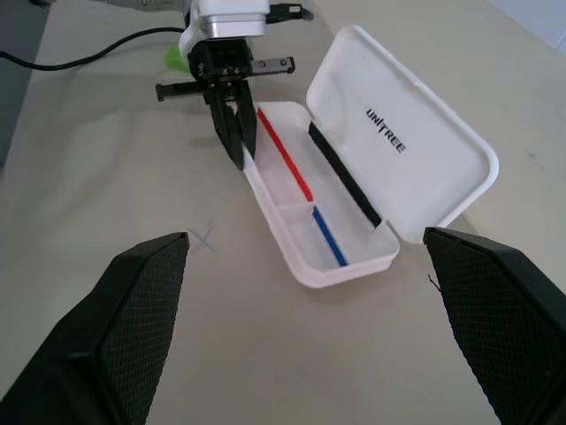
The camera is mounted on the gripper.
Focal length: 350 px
Need depth of point (350,177) from the camera.
11.8 inches
what depth is point (500,251) at
2.9 inches
Estimate how far from the lens point (442,277) is.
3.7 inches
How far does the camera sit from point (304,177)?
12.1 inches
